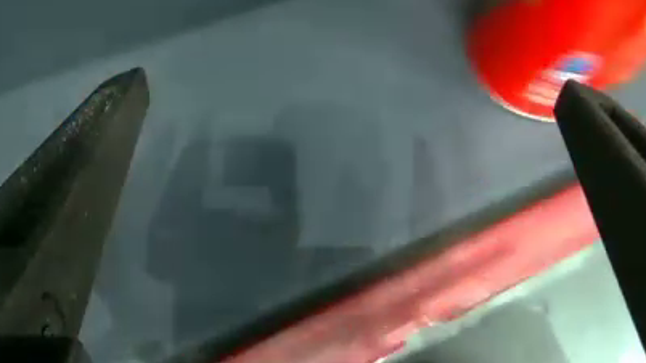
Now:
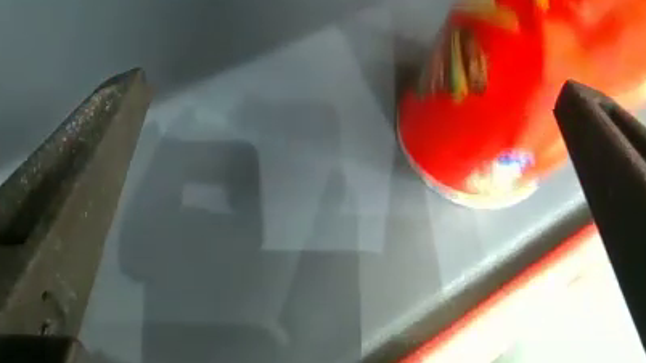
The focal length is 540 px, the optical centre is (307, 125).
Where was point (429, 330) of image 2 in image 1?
[484, 223]
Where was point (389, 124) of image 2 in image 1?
[458, 48]
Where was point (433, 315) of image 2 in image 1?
[488, 211]
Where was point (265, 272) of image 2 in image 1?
[338, 159]
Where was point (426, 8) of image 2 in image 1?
out of view
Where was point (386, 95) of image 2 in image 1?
[457, 24]
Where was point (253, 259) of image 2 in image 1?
[328, 148]
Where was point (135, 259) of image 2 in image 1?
[226, 137]
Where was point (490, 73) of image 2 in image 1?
out of view
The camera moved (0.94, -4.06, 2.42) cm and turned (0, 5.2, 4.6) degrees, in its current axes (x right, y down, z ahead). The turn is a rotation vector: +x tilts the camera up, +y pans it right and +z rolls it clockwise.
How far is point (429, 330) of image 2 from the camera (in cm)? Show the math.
In image 1: (484, 223)
Lens distortion: small
With the camera's turn undone = (484, 223) rotated by (0, -5.2, -4.6) degrees = (438, 208)
Shift in y = 208 − 330 = -122 px
Pixels from centre = 208 − 125 = 83 px
Depth = (focal length × move down − pixels from centre × move ahead) ÷ shift = (540 × (-4.06) − 83 × 2.42) ÷ (-122) = (-2192.4 − 200.86) ÷ (-122) = -2393.26 ÷ (-122) = 19.6 cm
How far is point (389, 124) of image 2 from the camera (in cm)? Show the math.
In image 1: (458, 48)
Lens distortion: small
With the camera's turn undone = (458, 48) rotated by (0, -5.2, -4.6) degrees = (400, 40)
Shift in y = 40 − 124 = -84 px
Pixels from centre = 40 − 125 = -85 px
Depth = (focal length × move down − pixels from centre × move ahead) ÷ shift = (540 × (-4.06) − (-85) × 2.42) ÷ (-84) = (-2192.4 − (-205.7)) ÷ (-84) = -1986.7 ÷ (-84) = 23.7 cm
